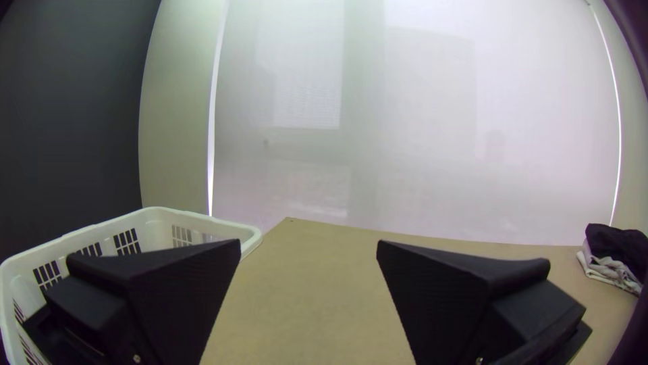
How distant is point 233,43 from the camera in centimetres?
68.1

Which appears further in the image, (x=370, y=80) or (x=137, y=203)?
(x=137, y=203)

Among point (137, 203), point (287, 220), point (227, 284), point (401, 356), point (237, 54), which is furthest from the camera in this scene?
point (137, 203)

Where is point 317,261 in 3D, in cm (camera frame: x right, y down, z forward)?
(1.5, 11.0, 33.3)

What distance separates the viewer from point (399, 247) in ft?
0.287

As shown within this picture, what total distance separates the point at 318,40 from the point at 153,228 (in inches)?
28.92

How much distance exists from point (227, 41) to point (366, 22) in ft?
1.588

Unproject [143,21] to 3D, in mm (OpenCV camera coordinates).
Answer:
(-831, -834, 725)

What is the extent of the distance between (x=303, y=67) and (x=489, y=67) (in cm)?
58.2

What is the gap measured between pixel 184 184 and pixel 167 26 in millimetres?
773

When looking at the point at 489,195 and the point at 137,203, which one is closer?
the point at 489,195

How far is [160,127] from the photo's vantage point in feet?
2.836

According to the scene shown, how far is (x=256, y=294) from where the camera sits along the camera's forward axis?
0.249 meters

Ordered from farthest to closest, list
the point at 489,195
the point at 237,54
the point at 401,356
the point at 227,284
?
the point at 237,54 → the point at 489,195 → the point at 401,356 → the point at 227,284

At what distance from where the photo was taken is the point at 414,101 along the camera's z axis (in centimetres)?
57.2

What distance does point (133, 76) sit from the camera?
812 mm

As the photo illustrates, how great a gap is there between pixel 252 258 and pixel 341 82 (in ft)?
1.738

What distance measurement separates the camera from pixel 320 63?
620 mm

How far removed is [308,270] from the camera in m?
0.310

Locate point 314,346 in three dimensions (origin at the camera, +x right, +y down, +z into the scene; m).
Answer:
(0.006, 0.149, 0.182)

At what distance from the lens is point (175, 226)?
21.69 inches

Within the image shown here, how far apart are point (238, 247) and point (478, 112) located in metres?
0.715

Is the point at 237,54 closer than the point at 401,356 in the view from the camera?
No
